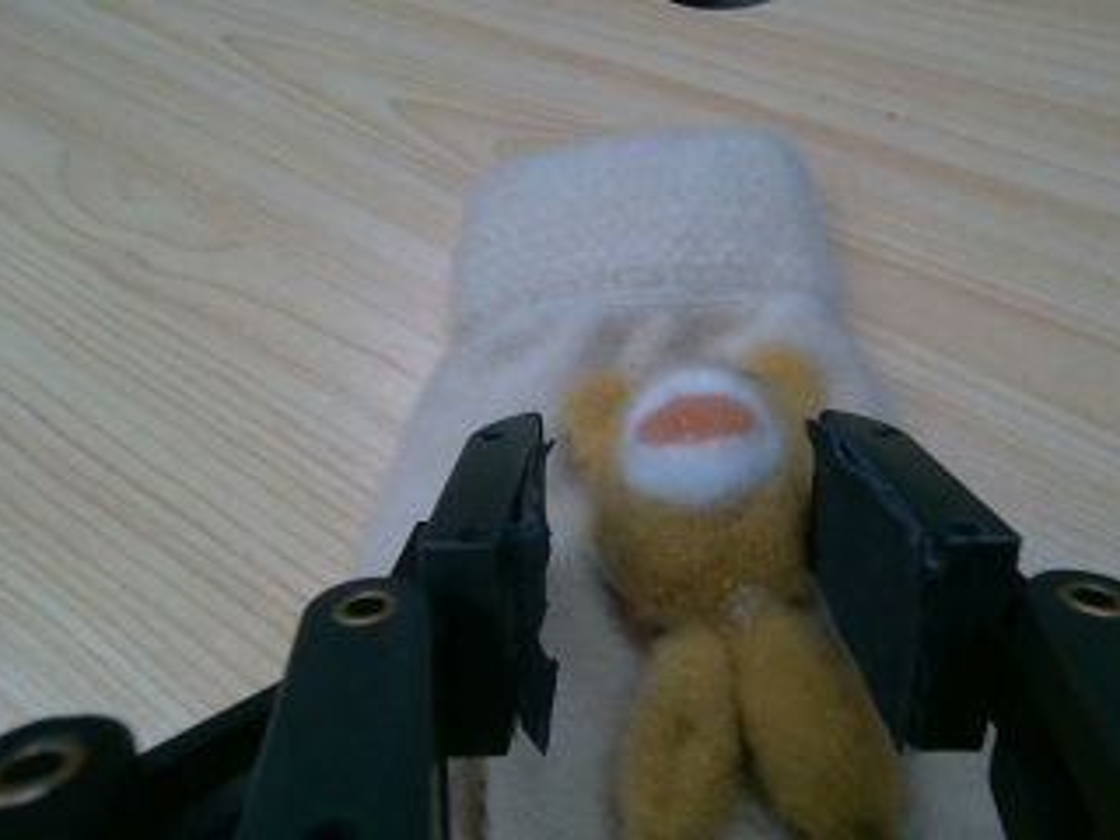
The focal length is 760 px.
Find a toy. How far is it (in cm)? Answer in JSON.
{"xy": [691, 439], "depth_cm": 9.4}
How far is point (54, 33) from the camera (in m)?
0.249
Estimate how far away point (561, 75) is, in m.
0.211
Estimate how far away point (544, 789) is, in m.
0.089
